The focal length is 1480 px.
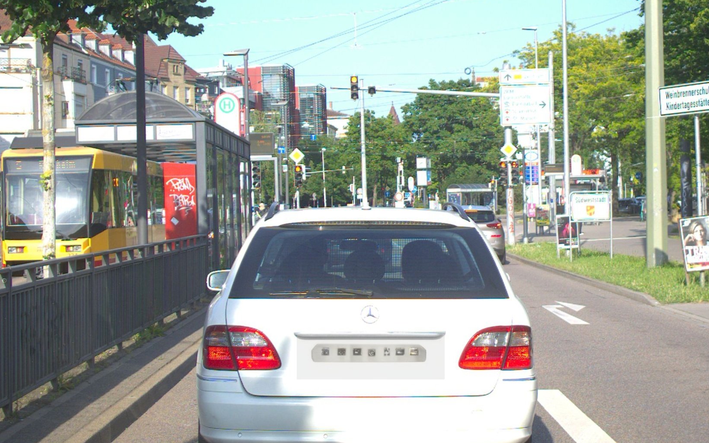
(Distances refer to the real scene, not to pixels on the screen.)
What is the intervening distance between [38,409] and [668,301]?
587 inches

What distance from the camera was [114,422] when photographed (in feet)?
31.1

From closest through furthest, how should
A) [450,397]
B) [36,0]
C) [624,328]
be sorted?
[450,397], [36,0], [624,328]

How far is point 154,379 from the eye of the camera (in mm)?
11723

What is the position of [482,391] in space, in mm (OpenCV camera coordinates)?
(597, 791, 6909)

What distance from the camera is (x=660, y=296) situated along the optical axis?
2348cm

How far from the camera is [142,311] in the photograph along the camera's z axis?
14.3 metres

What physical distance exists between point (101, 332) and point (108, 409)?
7.20 ft

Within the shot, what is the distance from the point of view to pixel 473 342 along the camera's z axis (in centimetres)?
689

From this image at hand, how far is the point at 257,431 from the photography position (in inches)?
270

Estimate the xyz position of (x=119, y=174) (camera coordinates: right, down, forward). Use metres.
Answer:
(-5.74, -1.14, 36.20)

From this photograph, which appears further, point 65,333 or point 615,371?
point 615,371

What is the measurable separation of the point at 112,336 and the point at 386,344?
6.29m

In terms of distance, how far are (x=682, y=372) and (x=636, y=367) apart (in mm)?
617

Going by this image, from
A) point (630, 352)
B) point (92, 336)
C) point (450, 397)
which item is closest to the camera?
point (450, 397)

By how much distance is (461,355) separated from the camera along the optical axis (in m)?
6.91

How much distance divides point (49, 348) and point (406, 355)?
4070mm

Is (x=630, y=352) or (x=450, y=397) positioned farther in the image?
(x=630, y=352)

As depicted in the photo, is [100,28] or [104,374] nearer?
[104,374]

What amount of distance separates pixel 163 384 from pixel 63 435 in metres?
2.60

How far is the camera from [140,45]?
13.7 m

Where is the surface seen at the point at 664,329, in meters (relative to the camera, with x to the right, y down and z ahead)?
(3.82, 1.32, 18.21)

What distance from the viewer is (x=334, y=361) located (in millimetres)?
7015
